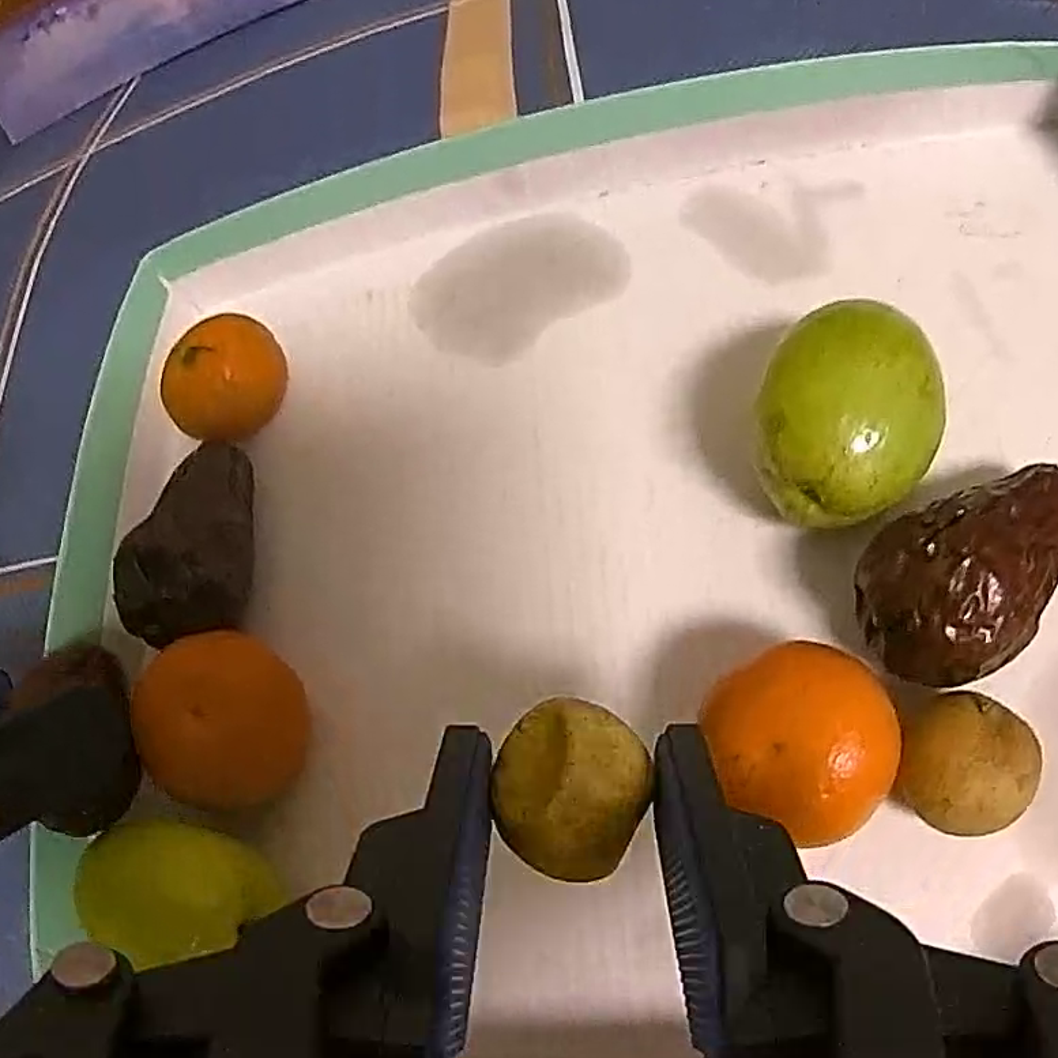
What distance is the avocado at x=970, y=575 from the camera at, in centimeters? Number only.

12.6

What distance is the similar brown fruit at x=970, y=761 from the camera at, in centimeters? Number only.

12.1

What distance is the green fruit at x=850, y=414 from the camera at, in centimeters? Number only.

14.0

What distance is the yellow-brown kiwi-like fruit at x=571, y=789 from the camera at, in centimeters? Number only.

10.6

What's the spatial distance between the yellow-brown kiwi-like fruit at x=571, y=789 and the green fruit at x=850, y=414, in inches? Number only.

3.2

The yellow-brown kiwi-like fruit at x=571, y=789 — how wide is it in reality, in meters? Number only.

0.022

